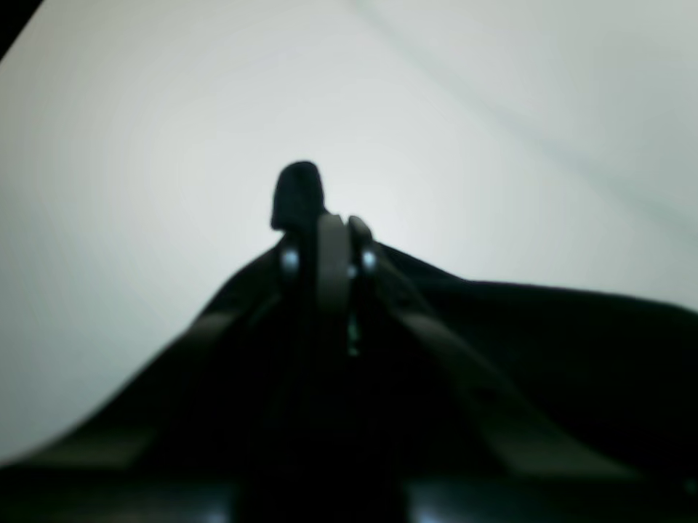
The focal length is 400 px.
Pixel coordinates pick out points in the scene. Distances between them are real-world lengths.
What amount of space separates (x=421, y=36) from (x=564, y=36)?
11.2 cm

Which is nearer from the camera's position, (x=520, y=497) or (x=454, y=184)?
(x=520, y=497)

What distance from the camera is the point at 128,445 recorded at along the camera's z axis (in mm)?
47

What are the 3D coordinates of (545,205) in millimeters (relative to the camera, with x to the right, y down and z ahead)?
(119, -34, 252)

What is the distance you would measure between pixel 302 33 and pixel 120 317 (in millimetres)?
254

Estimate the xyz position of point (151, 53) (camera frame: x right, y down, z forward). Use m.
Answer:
(-0.155, -0.163, 0.298)

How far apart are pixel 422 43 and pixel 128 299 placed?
28.2cm

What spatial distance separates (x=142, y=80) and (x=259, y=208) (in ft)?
0.490

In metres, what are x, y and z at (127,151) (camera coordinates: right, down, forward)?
(-0.150, -0.075, 0.256)

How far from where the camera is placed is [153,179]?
0.247 meters

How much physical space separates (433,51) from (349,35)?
6.7 cm

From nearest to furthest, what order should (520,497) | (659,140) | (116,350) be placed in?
(520,497) → (116,350) → (659,140)

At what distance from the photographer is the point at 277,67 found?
0.972 ft

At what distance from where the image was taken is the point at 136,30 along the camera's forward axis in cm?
30.9

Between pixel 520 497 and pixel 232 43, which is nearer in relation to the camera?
pixel 520 497

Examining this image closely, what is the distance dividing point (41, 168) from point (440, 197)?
26.2cm

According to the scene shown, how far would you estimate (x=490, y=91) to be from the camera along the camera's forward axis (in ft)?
0.961

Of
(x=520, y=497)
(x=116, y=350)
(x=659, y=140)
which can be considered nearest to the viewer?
(x=520, y=497)

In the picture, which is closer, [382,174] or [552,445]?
[552,445]

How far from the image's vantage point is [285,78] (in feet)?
0.955

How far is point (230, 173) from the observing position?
0.828 ft

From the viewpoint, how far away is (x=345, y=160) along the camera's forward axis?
10.24 inches

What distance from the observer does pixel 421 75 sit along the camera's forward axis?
0.297 meters
